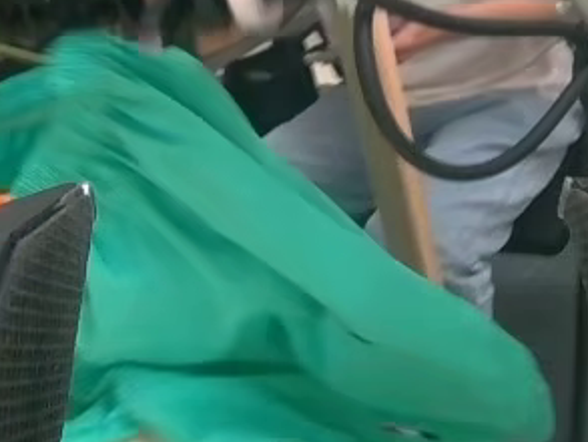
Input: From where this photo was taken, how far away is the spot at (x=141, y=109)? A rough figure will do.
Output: About 38 centimeters
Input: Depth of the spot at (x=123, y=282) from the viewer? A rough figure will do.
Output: About 42 centimeters
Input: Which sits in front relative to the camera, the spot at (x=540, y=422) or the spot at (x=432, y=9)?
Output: The spot at (x=432, y=9)
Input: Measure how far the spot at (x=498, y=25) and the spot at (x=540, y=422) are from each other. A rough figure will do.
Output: About 20 centimeters
